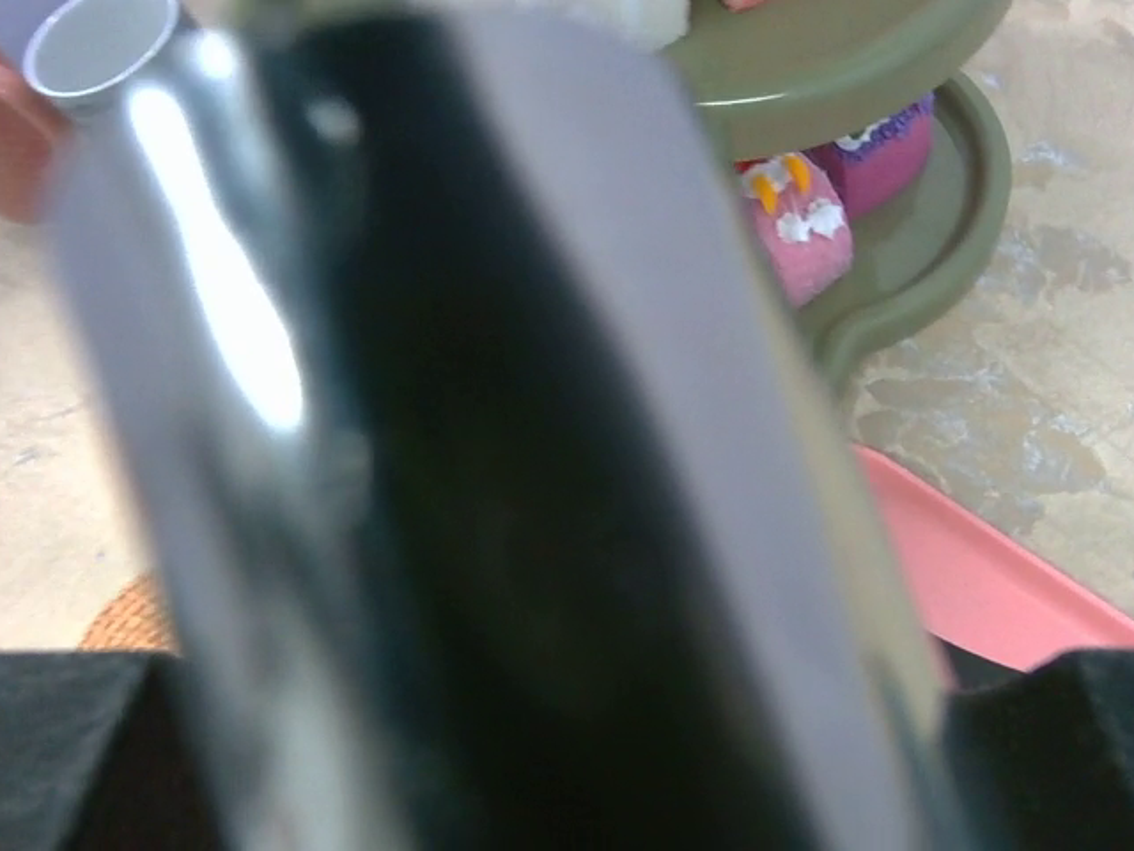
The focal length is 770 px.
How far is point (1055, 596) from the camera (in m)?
0.24
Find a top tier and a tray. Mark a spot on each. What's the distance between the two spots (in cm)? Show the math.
Top tier: at (798, 66), depth ~ 16.9 cm
Tray: at (924, 240), depth ~ 30.2 cm
Offset across the image ~ 7.6 cm
Depth offset = 30.2 - 16.9 = 13.3 cm
Distance = sqrt(offset across the image**2 + depth offset**2) = sqrt(7.6**2 + 13.3**2) = 15.3 cm
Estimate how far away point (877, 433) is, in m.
0.28
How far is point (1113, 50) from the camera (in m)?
0.33
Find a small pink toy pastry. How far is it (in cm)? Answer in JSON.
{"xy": [870, 160], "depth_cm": 28.1}
